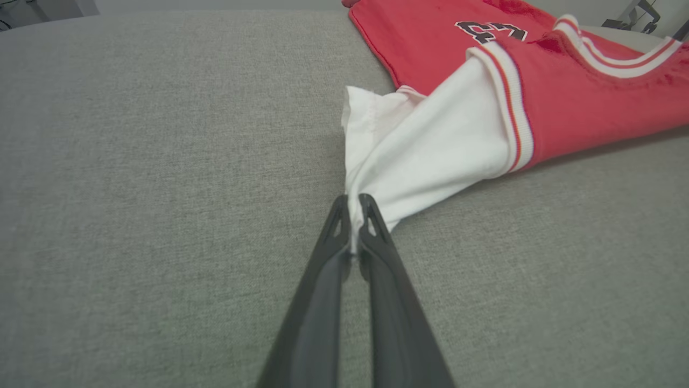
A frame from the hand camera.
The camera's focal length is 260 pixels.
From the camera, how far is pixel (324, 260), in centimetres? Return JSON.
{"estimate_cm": 7.2}

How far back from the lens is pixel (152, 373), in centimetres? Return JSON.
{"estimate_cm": 9.7}

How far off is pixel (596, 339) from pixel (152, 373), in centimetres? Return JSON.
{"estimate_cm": 20.0}

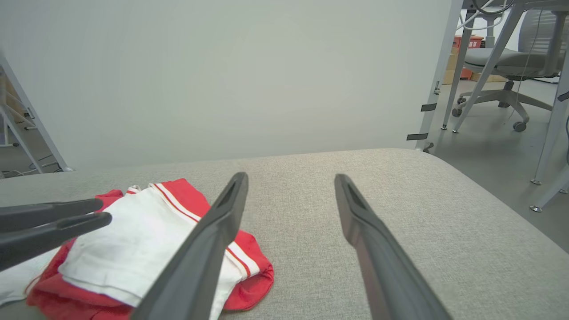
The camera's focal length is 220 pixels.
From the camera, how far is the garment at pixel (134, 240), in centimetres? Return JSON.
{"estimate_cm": 18.0}

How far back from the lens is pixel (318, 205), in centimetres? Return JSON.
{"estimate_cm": 30.3}

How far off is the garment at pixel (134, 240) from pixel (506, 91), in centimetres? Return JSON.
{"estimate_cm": 222.2}

